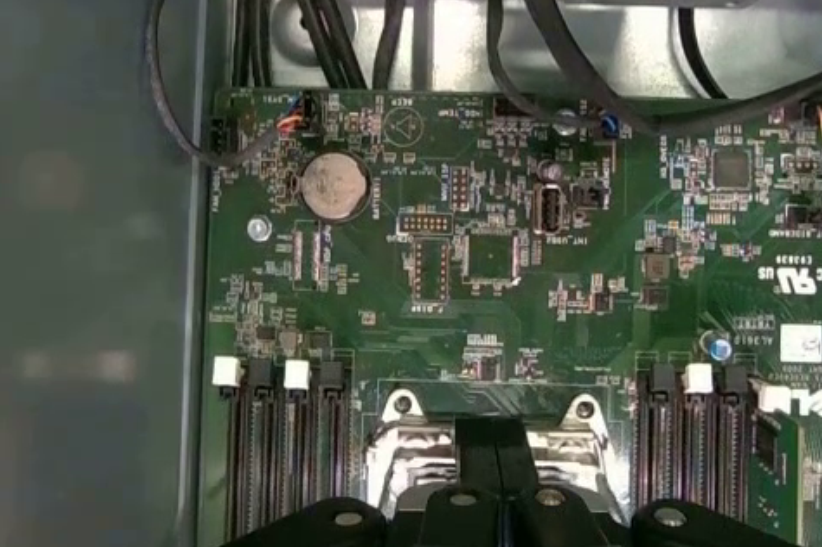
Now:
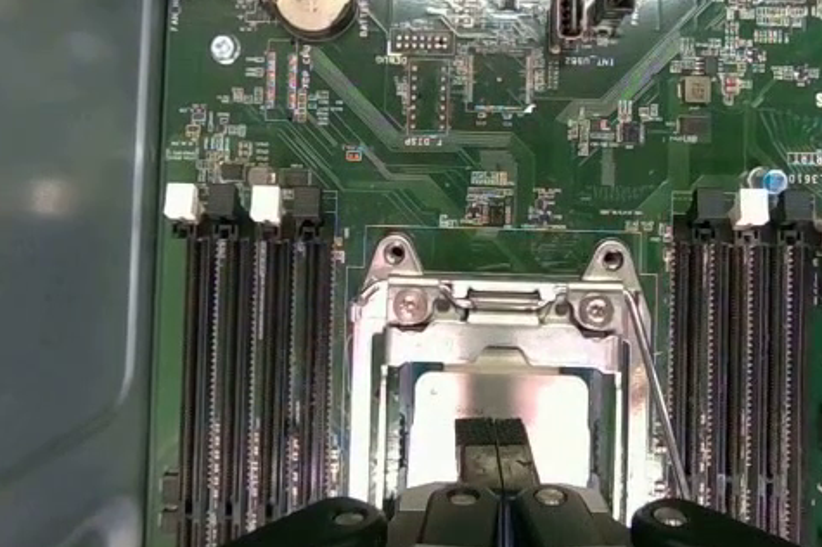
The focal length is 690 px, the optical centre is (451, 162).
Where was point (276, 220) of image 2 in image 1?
[305, 388]
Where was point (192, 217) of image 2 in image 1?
[235, 383]
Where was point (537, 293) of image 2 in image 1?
hidden
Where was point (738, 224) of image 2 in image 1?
[687, 391]
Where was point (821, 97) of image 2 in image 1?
[762, 271]
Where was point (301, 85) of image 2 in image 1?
[324, 260]
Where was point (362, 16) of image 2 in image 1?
[375, 201]
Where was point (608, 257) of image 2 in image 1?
[581, 407]
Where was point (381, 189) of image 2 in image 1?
[391, 349]
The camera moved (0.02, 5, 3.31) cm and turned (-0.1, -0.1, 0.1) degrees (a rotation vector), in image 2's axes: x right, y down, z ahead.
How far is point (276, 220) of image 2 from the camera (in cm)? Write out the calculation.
Same point in image 1: (305, 388)
Lens distortion: small
Without the rotation = (305, 388) rotated by (0.1, 0.1, -0.1) degrees = (307, 387)
Parallax in y = 387 - 220 = 167 px
Pixels from centre = 387 - 162 = 225 px
Depth = (focal length · move down - pixels from centre · move ahead) / parallax = (690 · 5 - 225 · 3.31) / 167 = (3450 - 744.75) / 167 = 2705.25 / 167 = 16.2 cm
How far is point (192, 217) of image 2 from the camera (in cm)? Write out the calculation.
Same point in image 1: (235, 383)
Lens distortion: small
Without the rotation = (235, 383) rotated by (0.1, 0.1, -0.1) degrees = (237, 382)
Parallax in y = 382 - 217 = 165 px
Pixels from centre = 382 - 162 = 220 px
Depth = (focal length · move down - pixels from centre · move ahead) / parallax = (690 · 5 - 220 · 3.31) / 165 = (3450 - 728.2) / 165 = 2721.8 / 165 = 16.5 cm
